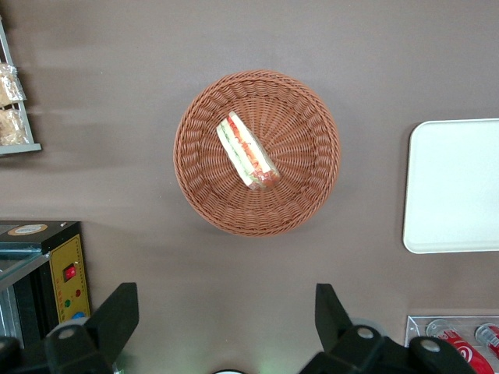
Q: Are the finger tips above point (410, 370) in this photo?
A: yes
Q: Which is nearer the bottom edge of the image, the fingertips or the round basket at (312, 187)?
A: the fingertips
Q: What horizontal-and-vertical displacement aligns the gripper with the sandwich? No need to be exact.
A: right: 1 cm and up: 6 cm
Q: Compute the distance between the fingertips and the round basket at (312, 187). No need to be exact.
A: 43 cm
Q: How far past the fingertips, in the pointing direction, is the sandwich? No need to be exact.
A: 34 cm
